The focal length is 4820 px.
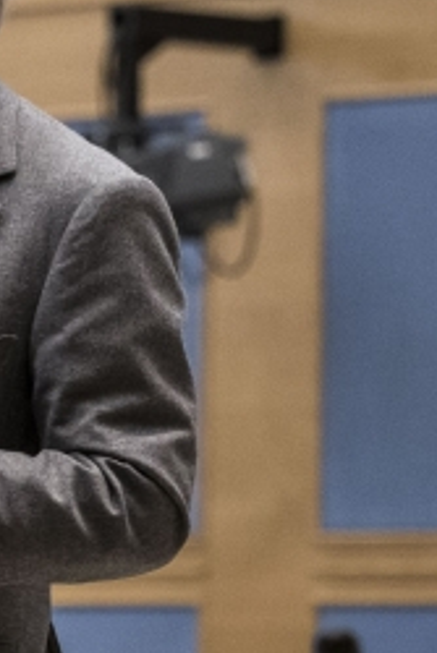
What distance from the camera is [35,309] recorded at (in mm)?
4282

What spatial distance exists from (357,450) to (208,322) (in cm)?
67

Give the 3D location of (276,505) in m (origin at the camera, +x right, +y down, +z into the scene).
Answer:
(0.16, 0.50, 13.42)

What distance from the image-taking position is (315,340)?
44.0ft

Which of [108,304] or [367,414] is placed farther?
[367,414]

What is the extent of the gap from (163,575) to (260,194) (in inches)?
43.8

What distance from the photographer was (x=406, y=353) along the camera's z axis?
13189 mm

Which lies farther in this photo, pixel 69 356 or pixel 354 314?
pixel 354 314

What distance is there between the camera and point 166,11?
42.3 ft

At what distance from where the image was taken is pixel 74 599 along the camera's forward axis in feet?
45.4

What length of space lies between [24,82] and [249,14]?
2.88ft

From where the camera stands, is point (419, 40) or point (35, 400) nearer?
point (35, 400)

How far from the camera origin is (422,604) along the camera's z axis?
13.1m

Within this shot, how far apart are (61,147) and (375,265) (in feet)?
28.9

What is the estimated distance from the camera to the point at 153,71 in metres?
14.1

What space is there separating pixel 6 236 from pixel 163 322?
0.59 ft

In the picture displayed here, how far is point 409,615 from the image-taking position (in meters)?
13.1

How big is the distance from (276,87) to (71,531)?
971cm

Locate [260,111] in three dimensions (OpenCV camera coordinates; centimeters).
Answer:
(12, -61, 1367)

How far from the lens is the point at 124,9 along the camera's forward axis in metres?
12.8

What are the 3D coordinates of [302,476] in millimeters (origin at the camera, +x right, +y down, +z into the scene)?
(232, 417, 13372)
